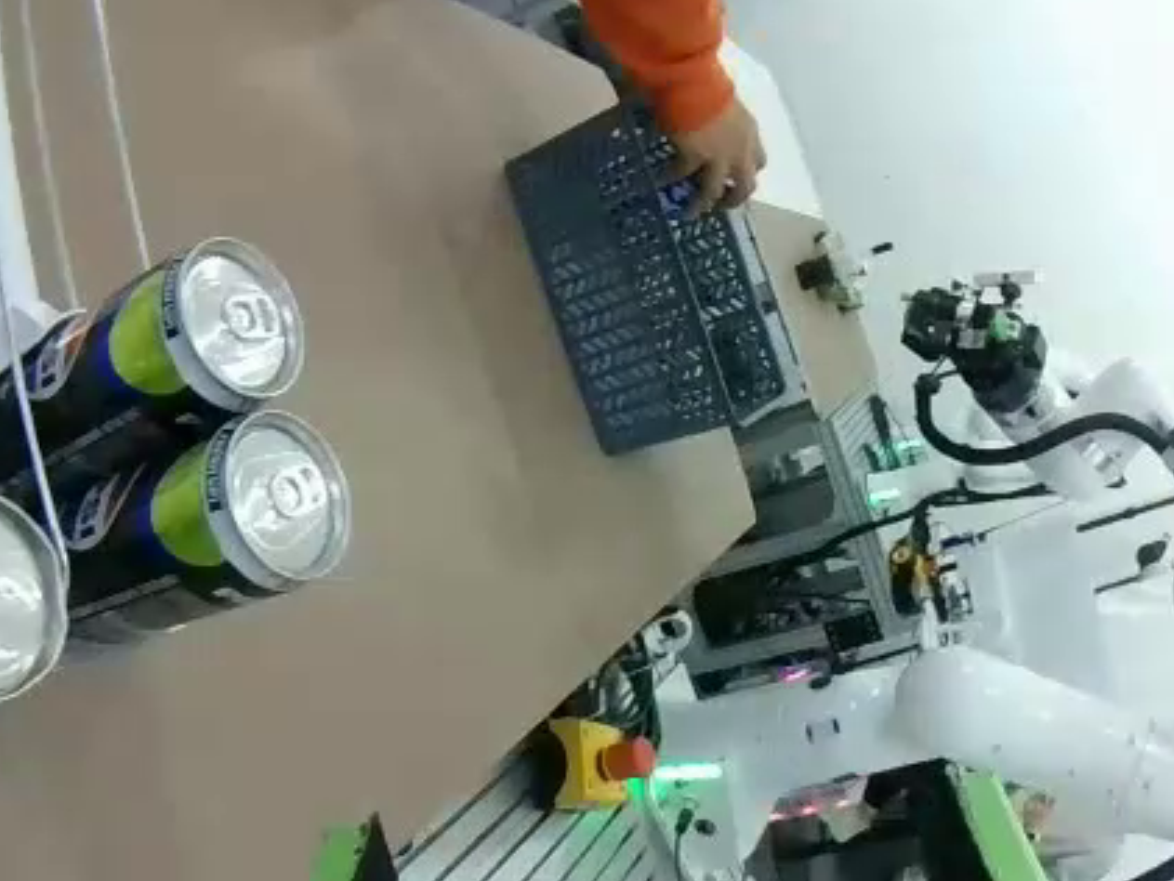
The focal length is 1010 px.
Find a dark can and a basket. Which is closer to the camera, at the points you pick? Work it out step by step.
Dark can: pixel (216, 528), depth ≈ 27.9 cm
Basket: pixel (651, 285), depth ≈ 82.4 cm
Comparison: 27.9 < 82.4
Closer to the camera: dark can
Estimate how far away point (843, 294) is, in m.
2.86
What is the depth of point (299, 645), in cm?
49.0
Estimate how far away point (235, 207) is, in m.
0.52
